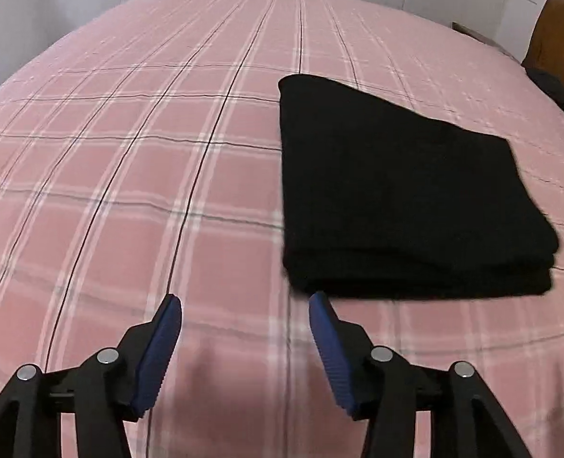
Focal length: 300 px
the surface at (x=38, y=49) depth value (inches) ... 53.7
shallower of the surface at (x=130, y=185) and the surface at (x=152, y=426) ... surface at (x=152, y=426)
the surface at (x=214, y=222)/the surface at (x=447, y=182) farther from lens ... surface at (x=447, y=182)
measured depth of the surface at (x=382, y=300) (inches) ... 7.1
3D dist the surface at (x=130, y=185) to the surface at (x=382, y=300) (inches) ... 8.0
